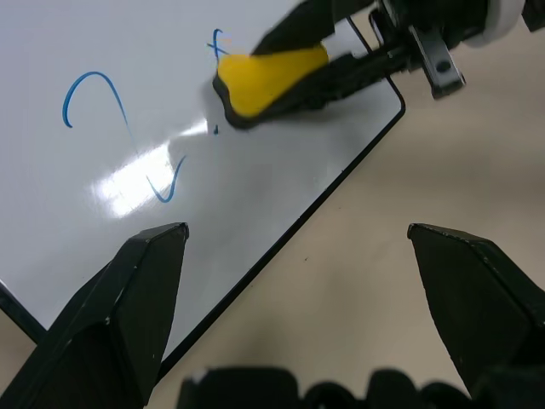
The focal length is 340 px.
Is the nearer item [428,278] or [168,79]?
[428,278]

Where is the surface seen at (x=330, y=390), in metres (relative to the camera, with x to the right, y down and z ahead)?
(0.010, 0.031, 0.057)

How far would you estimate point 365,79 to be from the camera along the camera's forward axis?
17.0cm

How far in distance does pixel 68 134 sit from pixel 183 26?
8.8cm

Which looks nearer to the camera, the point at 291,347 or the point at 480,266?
the point at 480,266

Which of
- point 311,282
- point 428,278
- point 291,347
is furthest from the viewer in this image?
point 311,282

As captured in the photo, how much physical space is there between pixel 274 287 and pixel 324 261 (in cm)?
3.1

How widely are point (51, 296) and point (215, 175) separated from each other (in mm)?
88

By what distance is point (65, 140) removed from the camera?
0.14 m

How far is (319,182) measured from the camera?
0.21 m

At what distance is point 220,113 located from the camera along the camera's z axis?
0.601ft

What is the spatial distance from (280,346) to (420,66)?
0.502 ft

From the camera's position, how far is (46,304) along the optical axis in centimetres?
12.7

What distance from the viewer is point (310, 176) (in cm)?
20.5

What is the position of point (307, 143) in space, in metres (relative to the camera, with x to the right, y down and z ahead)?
(0.022, -0.040, 0.210)

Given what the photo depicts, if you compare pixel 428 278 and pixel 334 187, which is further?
pixel 334 187

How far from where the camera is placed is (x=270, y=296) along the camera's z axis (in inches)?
6.64

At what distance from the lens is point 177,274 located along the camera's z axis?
96 millimetres

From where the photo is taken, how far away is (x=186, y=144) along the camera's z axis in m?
0.17

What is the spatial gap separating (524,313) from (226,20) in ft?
0.67

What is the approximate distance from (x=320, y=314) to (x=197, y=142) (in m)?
0.10

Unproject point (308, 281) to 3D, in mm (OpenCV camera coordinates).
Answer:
(19, 38, 175)

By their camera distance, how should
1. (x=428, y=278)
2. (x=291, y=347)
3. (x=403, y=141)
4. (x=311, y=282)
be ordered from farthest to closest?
(x=403, y=141) → (x=311, y=282) → (x=291, y=347) → (x=428, y=278)
